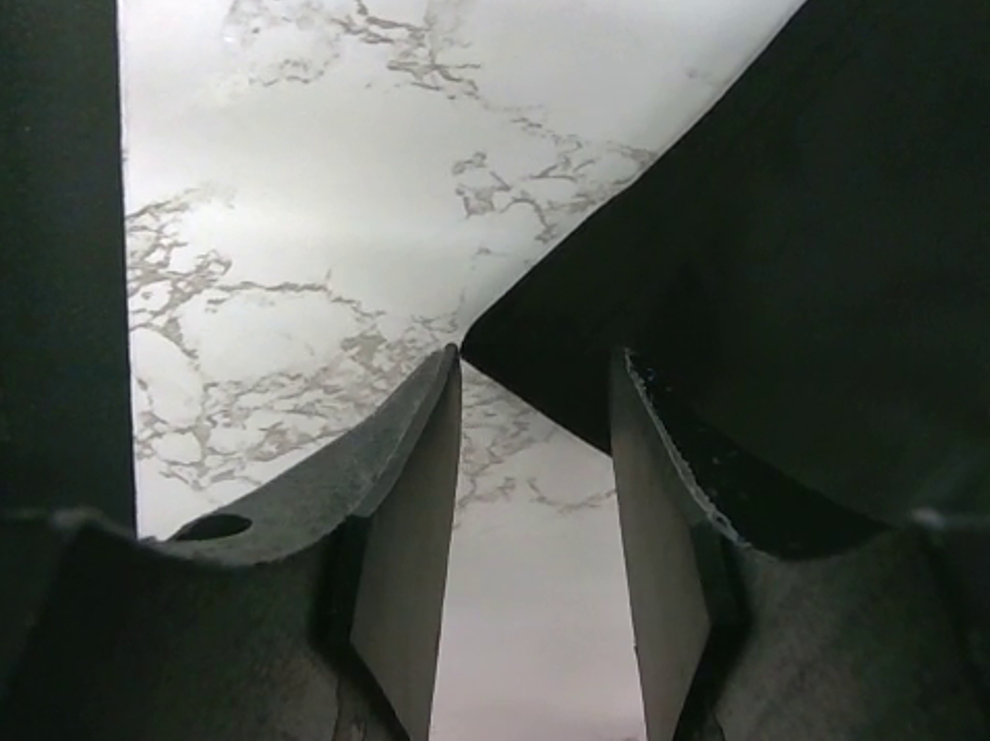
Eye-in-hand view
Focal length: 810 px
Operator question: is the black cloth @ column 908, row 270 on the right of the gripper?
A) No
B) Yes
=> B
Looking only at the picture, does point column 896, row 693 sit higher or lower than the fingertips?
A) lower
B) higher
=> A
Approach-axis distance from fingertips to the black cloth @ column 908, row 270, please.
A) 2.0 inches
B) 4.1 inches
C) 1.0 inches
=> C
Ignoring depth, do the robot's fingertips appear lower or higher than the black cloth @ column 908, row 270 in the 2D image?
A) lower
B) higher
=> A
